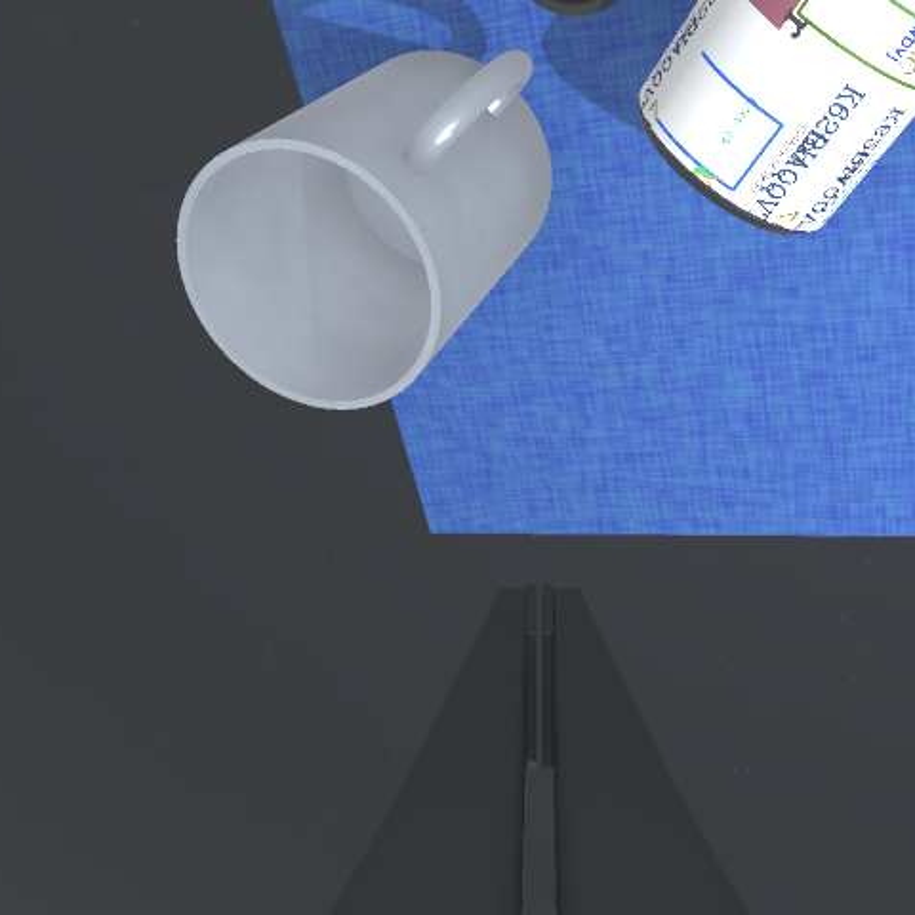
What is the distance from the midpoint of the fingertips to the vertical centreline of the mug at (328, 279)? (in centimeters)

~14.0 cm

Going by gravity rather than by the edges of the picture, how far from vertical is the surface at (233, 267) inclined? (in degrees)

~0°

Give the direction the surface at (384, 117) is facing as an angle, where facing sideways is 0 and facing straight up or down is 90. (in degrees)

~0°

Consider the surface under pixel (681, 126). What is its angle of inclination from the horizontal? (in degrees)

~32°

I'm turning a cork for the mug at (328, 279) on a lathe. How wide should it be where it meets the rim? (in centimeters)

~8.3 cm

